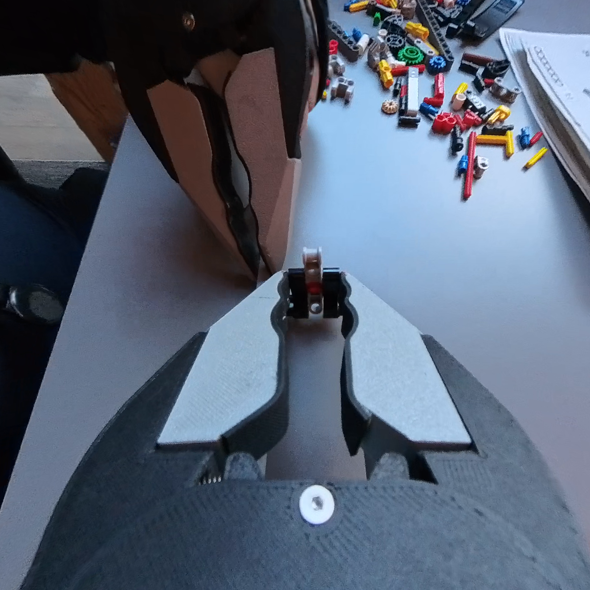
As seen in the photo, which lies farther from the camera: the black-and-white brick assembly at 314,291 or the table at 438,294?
The table.
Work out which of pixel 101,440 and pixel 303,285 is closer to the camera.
Pixel 101,440.
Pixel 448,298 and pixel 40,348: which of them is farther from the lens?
Pixel 40,348.
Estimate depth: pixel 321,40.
15.7cm.
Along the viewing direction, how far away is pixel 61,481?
13.9cm.
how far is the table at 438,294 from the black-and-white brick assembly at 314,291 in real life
8.2cm.
